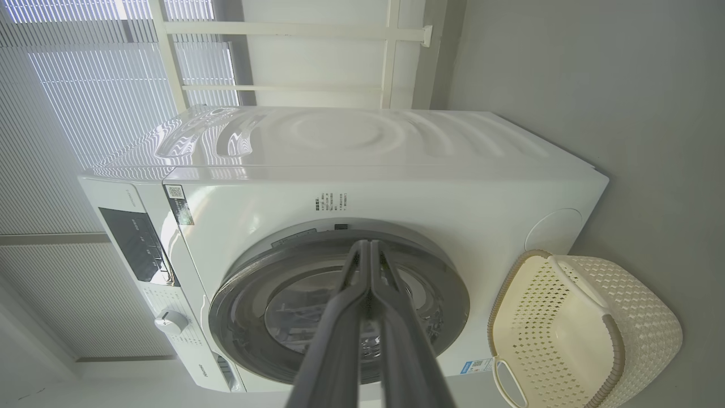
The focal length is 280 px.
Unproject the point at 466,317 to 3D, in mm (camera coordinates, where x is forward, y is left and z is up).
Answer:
(546, -209, -183)

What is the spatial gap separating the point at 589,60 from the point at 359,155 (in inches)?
19.08

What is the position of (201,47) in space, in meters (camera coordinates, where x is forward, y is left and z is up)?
(1.173, 0.681, 0.760)

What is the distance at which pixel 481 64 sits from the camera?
0.905 metres

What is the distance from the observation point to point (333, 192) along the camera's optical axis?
1.359ft

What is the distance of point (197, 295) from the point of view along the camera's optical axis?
0.545 metres

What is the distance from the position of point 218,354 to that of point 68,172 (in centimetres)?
159.4

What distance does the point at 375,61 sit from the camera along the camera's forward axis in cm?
125.6

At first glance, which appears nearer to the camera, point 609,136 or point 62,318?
point 609,136

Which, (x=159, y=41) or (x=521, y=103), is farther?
(x=159, y=41)

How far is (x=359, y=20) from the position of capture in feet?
3.784

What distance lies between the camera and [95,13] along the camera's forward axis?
3.625ft

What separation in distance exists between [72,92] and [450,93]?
1.743 m

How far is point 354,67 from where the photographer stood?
1.264 metres

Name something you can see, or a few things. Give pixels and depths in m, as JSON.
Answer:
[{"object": "door", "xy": [294, 310], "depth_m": 0.556}]

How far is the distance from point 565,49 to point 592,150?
0.237 metres

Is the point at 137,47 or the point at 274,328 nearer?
the point at 274,328

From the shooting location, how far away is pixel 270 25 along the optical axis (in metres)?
1.100
